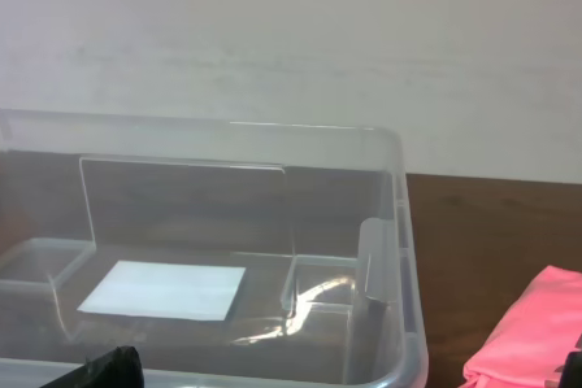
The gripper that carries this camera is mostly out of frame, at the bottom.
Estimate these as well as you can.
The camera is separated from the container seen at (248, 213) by 0.389 metres.
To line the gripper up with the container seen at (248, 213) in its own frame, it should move 0.096 metres to the left and 0.076 metres down.
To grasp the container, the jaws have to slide left.
